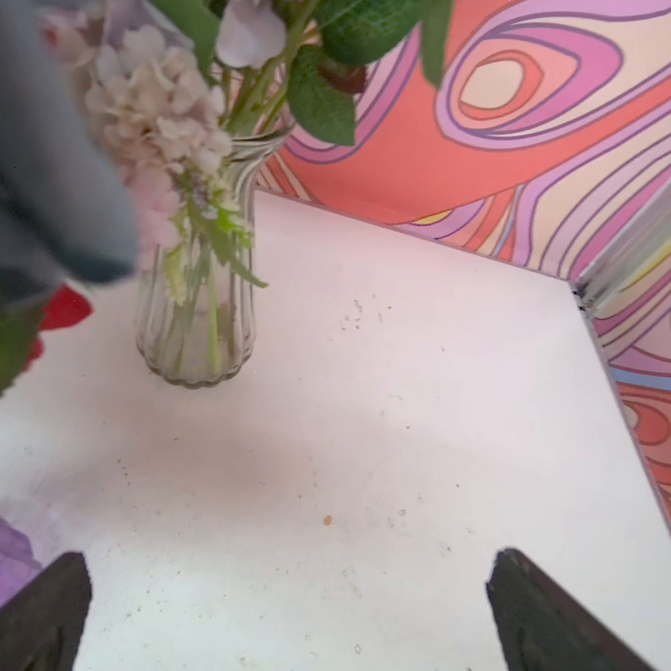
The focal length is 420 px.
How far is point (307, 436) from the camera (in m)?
0.360
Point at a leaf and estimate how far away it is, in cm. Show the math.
Location: (320, 105)
Edges: (293, 116), (337, 89)
Apparent span = √((337 − 293)² + (116 − 89)²) = 52 px
Real span ≈ 2.3 cm
Distance = focal length × real span / apparent span = 420 × 2.3 / 52 = 18.6 cm
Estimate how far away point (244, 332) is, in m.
0.354
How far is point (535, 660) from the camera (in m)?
0.082
